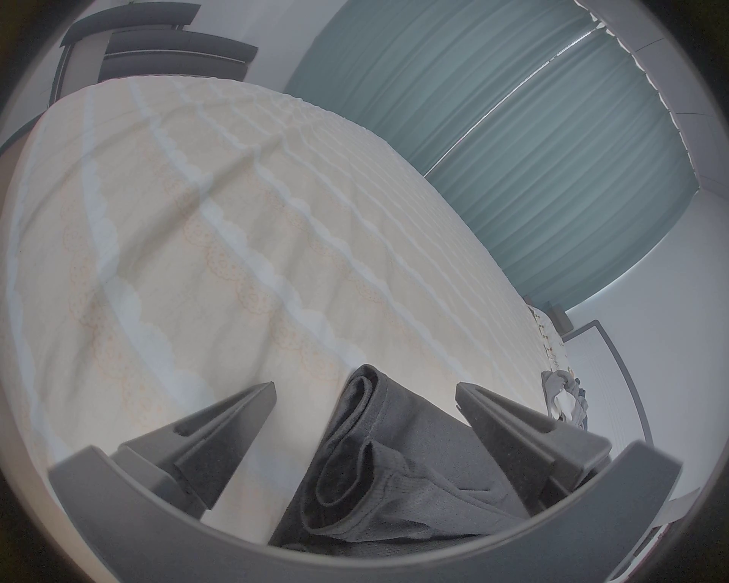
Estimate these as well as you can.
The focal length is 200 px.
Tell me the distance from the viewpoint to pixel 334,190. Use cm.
23.2 centimeters
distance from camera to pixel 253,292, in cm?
10.8 centimeters
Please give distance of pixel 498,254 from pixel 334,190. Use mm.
1626 millimeters
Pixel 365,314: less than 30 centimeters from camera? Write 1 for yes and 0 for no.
1
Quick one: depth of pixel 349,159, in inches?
13.6 inches
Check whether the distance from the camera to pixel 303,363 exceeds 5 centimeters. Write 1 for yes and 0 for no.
1
